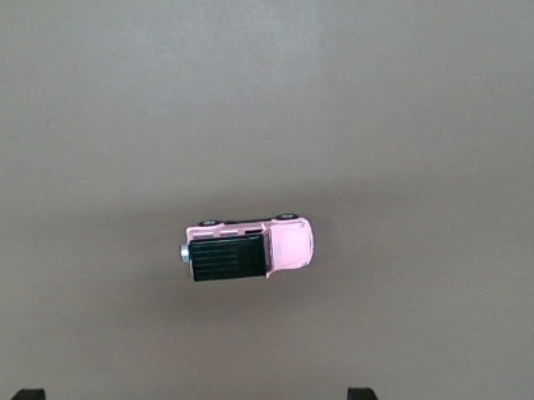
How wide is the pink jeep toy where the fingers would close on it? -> About 5.0 cm
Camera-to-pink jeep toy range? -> About 45.6 cm
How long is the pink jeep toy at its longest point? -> About 12.2 cm
